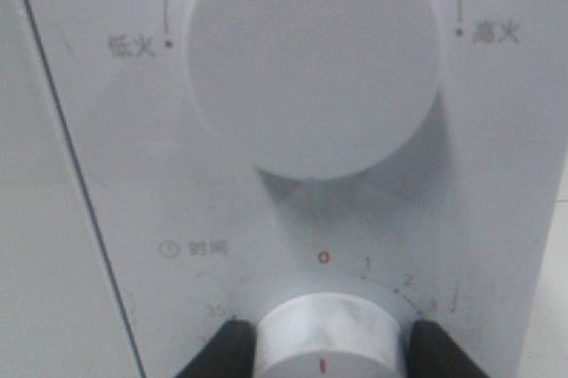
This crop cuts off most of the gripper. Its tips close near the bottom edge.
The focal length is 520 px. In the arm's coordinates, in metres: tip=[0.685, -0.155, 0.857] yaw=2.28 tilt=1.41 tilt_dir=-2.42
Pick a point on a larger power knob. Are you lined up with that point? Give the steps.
Larger power knob: at (313, 78)
Going straight down, the gripper lands at: (330, 359)
Gap right in the picture ≈ 0.000 m
Gap up in the picture ≈ -0.013 m (measured parallel to the ground, though from here the point appears above the landing spot)
Picture right, in the arm's axes = (cos(yaw), sin(yaw)) = (cos(2.28), sin(2.28)) = (-0.651, 0.759)
Picture up, in the arm's axes = (-sin(yaw), cos(yaw)) = (-0.759, -0.651)
Move = gap right × picture right + gap up × picture up = 0.000 × (-0.651, 0.759) + (-0.013) × (-0.759, -0.651) = (0.010, 0.008) m
New position = tip + move = (0.685, -0.155) + (0.010, 0.008) = (0.695, -0.147) m
Length of the move = √(0.010² + 0.008²) = 0.013 m
Lined up (within 0.02 m)? 0.013 < 0.02, so yes
